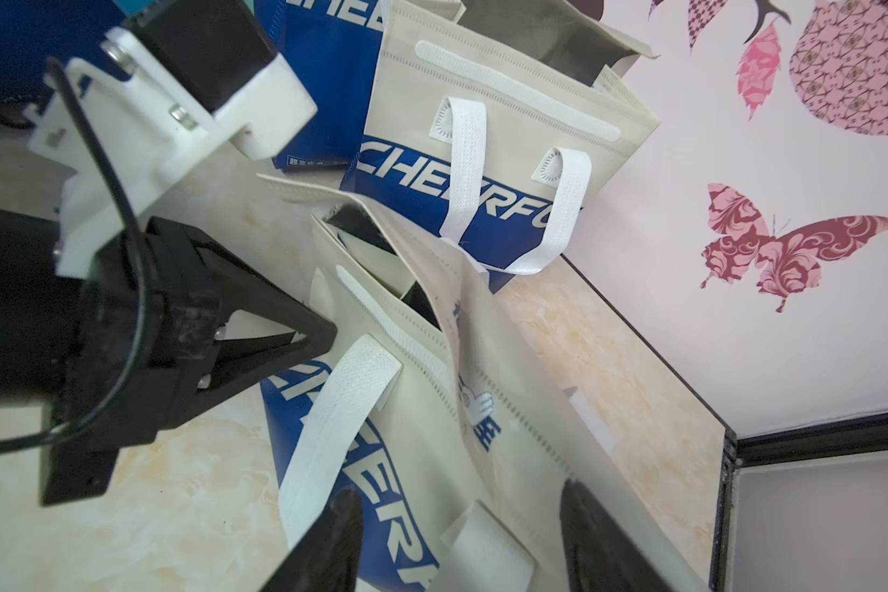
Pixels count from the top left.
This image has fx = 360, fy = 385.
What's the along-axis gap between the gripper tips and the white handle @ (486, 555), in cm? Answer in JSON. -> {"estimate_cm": 1}
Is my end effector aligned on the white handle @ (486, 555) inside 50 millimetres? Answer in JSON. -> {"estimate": true}
